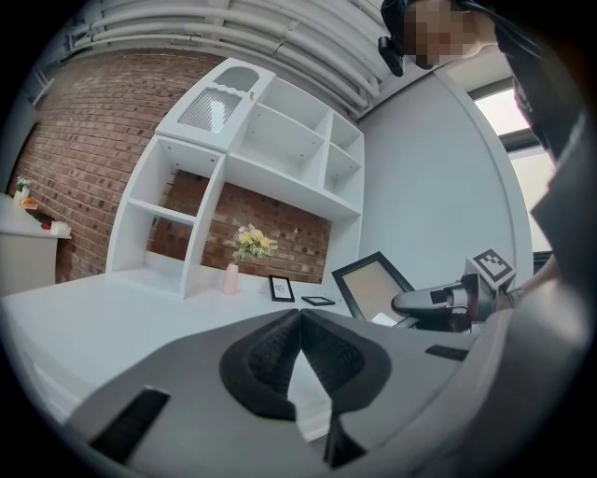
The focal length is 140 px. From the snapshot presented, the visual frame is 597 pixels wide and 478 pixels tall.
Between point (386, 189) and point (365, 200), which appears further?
point (365, 200)

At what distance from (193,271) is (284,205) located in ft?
1.955

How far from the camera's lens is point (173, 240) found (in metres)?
0.554

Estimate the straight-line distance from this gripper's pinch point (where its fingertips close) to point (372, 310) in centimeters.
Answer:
14.7

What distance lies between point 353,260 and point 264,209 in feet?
1.832

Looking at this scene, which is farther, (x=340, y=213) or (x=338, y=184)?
(x=338, y=184)

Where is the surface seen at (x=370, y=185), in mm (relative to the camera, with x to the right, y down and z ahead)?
(618, -440, 1076)

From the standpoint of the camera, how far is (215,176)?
1.315 ft

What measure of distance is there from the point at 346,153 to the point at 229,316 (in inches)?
35.73

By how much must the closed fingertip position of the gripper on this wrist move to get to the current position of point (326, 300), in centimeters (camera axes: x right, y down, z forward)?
(15.2, 29.2, 61.5)

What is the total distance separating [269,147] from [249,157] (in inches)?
5.56

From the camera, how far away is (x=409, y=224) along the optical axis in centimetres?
74.0

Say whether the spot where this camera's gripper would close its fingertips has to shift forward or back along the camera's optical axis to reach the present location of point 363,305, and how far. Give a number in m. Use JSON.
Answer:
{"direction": "forward", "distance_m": 0.091}

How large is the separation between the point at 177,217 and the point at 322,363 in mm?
481

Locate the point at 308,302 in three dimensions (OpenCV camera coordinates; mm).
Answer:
(52, 324, 665)

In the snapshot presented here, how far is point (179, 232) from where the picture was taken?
568mm

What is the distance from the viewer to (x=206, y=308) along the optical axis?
340 millimetres

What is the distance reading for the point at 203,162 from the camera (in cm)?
45.0

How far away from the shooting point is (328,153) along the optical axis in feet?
2.370

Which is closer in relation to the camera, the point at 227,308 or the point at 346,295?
the point at 346,295

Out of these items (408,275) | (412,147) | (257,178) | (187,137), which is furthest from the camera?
(412,147)

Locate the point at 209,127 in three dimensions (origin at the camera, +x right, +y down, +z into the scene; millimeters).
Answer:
(-318, -396, 381)

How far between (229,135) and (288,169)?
42.3 centimetres

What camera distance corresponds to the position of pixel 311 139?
647 millimetres

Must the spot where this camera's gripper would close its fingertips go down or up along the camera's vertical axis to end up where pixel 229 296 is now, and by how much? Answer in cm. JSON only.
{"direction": "down", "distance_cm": 17.6}

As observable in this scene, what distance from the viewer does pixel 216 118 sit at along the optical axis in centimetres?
39.2

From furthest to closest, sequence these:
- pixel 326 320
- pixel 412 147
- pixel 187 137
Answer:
pixel 412 147 > pixel 187 137 > pixel 326 320
